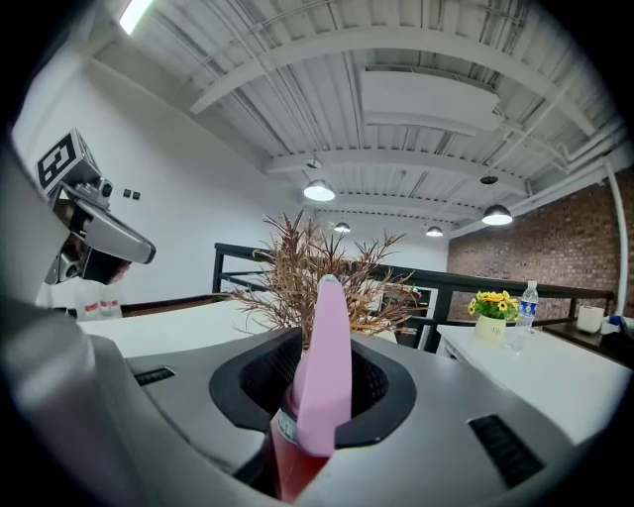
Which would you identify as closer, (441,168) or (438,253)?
(441,168)

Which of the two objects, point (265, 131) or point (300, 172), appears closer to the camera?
point (265, 131)

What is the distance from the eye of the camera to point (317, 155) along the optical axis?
254.6 centimetres

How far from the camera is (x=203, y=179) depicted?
6.146 feet

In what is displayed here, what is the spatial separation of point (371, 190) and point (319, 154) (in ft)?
5.992

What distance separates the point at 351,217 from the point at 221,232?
3.913 meters

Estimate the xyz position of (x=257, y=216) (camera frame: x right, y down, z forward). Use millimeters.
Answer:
(-1272, -766, 2985)

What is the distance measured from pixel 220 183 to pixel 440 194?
4792 mm

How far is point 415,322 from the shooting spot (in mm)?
570

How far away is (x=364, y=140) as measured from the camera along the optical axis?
2110 mm

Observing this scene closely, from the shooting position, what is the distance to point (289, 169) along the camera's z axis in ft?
9.165

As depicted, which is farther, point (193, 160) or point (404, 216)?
point (404, 216)

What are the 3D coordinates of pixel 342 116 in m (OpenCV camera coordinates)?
(0.359, -1.971, 1.706)

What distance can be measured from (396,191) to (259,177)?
3330 millimetres

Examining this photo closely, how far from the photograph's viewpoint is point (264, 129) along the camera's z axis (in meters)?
2.005

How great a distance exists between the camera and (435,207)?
3303mm

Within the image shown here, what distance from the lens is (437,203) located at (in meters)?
3.284
